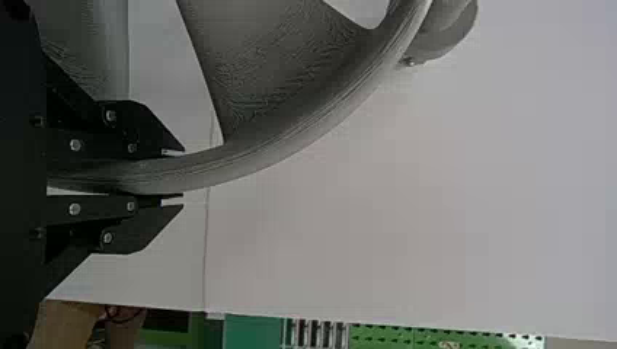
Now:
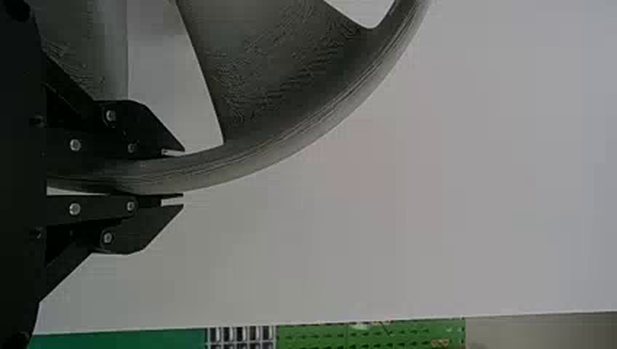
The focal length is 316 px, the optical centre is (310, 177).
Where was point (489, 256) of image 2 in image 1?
out of view
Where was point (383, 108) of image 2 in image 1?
[555, 143]
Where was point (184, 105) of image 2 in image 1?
[382, 133]
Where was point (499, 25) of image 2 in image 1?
out of view
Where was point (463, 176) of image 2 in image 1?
out of view
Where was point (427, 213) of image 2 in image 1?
[593, 239]
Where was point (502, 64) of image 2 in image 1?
out of view
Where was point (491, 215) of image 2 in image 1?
out of view
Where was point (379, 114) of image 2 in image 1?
[551, 148]
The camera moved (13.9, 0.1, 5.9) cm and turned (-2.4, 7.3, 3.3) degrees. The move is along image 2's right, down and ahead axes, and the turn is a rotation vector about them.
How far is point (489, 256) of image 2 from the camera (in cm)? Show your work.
In image 1: out of view, so can't triangulate
Estimated depth ≈ 30.2 cm
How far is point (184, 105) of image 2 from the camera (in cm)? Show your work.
In image 1: (382, 133)
Lens distortion: small
Without the rotation = (382, 133) rotated by (2.4, -7.3, -3.3) degrees = (338, 118)
Disparity in x = 338 − 184 = 154 px
Pixels from centre = 338 − 310 = 28 px
Depth = (focal length × move right − pixels from centre × move ahead) ÷ disparity = (316 × 13.9 − 28 × 5.9) ÷ 154 = (4392.4 − 165.2) ÷ 154 = 4227.2 ÷ 154 = 27.4 cm
